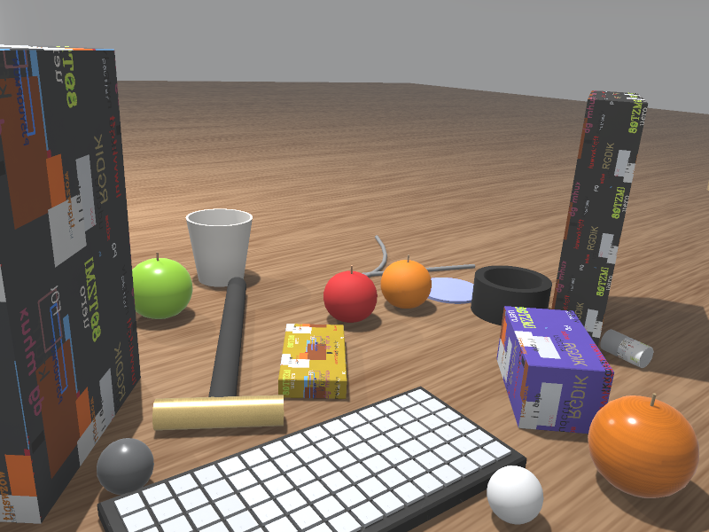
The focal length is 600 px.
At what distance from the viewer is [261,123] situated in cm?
258.0

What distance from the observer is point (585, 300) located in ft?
2.186

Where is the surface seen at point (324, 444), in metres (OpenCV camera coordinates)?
(-0.024, 0.144, 0.488)

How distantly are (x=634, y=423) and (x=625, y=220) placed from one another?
3.137 feet

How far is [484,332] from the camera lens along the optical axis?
742 mm

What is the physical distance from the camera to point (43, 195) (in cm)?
39.7

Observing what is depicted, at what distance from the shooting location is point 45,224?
40.2 centimetres

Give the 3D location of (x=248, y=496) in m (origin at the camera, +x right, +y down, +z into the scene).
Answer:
(-0.075, 0.163, 0.429)

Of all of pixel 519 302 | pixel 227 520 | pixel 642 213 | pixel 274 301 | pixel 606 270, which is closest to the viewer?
pixel 227 520

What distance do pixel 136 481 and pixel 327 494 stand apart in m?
0.137

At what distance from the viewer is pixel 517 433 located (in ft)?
1.790

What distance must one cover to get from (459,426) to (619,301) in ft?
1.473

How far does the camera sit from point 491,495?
43.3 centimetres

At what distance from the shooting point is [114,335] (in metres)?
0.529

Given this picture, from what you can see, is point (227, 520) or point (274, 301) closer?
point (227, 520)

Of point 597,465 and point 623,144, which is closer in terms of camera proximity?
point 597,465

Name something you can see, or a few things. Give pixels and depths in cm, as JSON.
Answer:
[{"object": "coaster", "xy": [451, 291], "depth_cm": 85.3}, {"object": "box", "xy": [551, 370], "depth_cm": 53.0}, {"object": "ball", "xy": [125, 465], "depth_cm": 43.0}]

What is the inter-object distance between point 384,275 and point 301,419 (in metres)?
0.282
